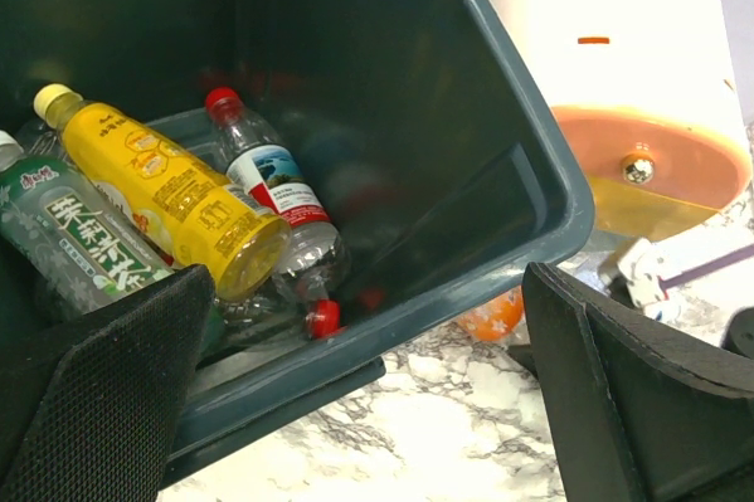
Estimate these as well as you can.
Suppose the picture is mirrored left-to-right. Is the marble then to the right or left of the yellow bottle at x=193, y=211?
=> left
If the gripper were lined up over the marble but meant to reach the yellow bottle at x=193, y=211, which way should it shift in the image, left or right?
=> left
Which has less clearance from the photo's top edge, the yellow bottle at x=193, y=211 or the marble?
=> the yellow bottle
